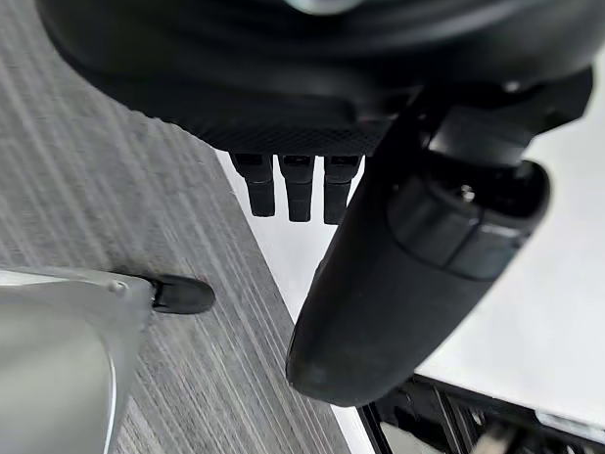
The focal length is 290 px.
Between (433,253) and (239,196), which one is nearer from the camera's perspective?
(433,253)

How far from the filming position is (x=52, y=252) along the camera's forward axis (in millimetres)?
520

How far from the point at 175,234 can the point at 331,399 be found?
59.8cm

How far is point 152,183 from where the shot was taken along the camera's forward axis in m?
0.611

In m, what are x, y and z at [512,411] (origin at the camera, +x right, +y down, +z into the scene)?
(0.241, 0.212, 0.313)

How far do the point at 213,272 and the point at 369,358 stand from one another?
0.610 meters

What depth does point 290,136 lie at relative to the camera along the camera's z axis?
78 millimetres

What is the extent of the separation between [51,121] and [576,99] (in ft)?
2.357

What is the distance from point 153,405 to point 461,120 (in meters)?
0.683

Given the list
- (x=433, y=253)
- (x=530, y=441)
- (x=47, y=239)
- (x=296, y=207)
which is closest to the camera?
(x=433, y=253)

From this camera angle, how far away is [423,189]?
0.042 meters

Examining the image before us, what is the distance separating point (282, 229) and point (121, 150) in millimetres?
346

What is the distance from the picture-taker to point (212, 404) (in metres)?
0.595

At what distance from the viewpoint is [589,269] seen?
0.691 feet

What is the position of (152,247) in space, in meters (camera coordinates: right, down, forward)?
(-0.291, 0.039, 0.586)

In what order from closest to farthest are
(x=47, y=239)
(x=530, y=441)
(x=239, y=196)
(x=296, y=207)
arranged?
(x=296, y=207) → (x=530, y=441) → (x=47, y=239) → (x=239, y=196)

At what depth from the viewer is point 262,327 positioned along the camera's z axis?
0.666 meters

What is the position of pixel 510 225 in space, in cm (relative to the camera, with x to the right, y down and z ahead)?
(3.0, 0.0, 4.1)

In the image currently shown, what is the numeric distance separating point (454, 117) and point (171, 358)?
65.4 cm

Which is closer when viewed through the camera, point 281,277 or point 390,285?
point 390,285

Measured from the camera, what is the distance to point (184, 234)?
0.618m

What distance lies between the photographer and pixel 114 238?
56.3cm

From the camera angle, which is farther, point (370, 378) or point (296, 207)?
point (296, 207)
